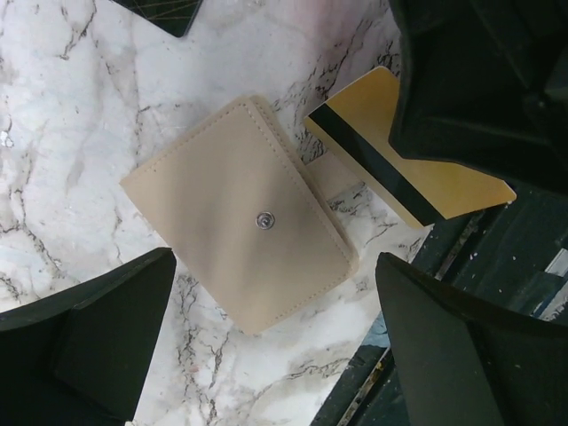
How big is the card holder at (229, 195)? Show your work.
Real size ≈ 10.3 cm
Edge pixels: (187, 134), (301, 306)
Size in the image = √((301 − 187)² + (306 − 134)²) = 206 px
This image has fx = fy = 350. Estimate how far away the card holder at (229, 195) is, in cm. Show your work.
Distance = focal length × real size ÷ size in the image = 350 × 10.3 ÷ 206 = 17.5 cm
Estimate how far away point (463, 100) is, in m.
0.096
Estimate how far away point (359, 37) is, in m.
0.153
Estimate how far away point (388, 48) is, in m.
0.154
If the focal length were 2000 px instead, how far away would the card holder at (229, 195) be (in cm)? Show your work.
Distance = focal length × real size ÷ size in the image = 2000 × 10.3 ÷ 206 = 100.0 cm
